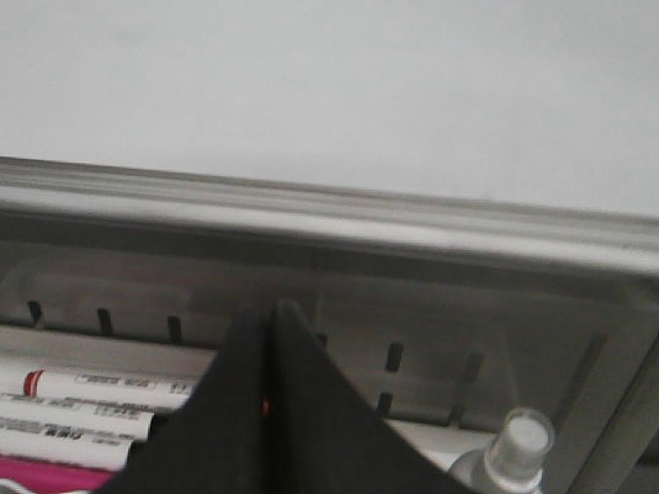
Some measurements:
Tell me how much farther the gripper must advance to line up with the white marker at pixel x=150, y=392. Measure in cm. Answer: 16.7
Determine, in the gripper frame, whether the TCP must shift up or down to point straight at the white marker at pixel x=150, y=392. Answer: down
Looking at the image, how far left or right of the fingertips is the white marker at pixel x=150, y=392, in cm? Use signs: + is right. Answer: -6.2
